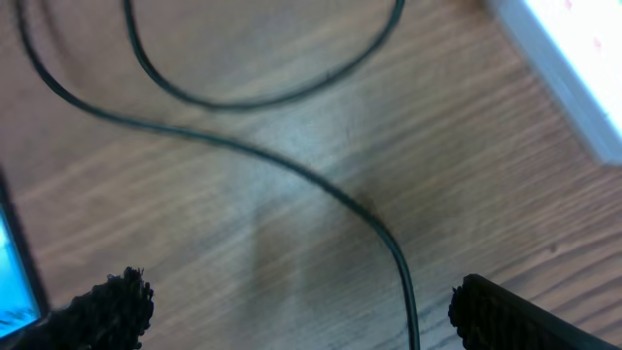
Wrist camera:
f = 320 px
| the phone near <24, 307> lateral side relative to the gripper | Left |
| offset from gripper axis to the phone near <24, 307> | Left: 0.17 m, then down: 0.08 m |
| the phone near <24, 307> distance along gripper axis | 0.06 m |
